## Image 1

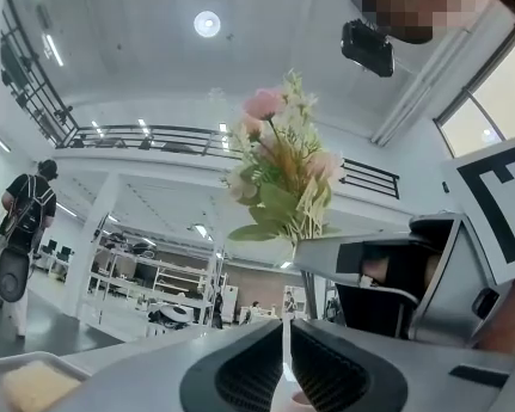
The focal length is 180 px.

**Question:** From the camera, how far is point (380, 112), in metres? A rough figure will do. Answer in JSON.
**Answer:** {"answer_m": 3.9}

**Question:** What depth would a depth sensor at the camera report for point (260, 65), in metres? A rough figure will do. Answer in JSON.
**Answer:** {"answer_m": 3.9}

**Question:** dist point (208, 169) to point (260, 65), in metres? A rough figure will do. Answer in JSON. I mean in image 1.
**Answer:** {"answer_m": 3.2}

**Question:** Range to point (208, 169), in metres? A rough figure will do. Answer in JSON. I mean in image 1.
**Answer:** {"answer_m": 2.7}

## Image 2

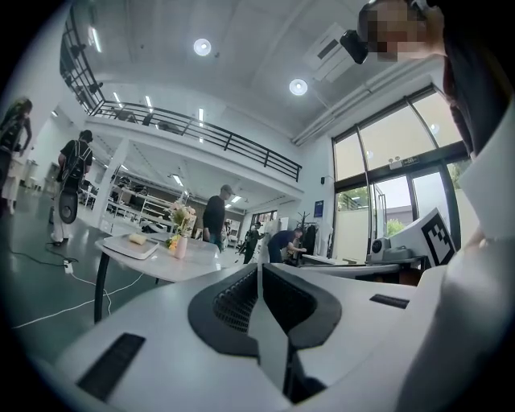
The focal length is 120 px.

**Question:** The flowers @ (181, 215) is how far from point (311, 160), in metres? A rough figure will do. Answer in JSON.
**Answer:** {"answer_m": 4.2}

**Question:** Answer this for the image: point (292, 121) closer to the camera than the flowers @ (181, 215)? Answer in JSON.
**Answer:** {"answer": false}

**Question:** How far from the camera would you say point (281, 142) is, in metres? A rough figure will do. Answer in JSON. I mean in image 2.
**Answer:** {"answer_m": 4.2}

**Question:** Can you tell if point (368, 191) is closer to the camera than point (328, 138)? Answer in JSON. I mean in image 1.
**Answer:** {"answer": true}

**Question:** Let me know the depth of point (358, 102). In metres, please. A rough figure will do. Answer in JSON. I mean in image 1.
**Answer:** {"answer_m": 3.9}

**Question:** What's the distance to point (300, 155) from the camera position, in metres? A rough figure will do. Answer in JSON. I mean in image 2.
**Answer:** {"answer_m": 4.4}

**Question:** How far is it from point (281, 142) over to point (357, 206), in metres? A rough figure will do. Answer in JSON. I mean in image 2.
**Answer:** {"answer_m": 3.3}

